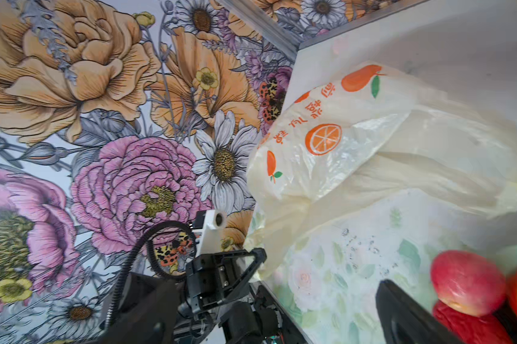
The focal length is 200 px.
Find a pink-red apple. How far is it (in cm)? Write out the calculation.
Position in the image: (467, 279)
Edges: (460, 311), (475, 254)
Size in pixels = √((475 - 460)² + (311 - 254)²) = 59 px
Real size ≈ 5.9 cm
Depth = focal length × real size / size in pixels = 200 × 5.9 / 59 = 20.0 cm
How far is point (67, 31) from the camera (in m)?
0.439
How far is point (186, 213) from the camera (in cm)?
66.4
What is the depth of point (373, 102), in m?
0.277
